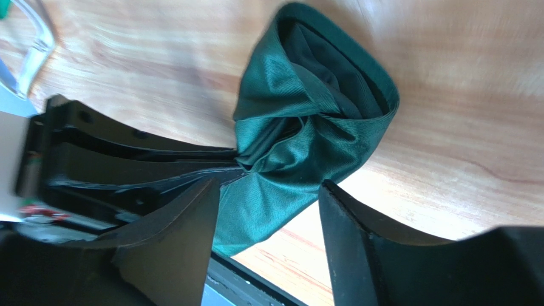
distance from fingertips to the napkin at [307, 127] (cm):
3.8
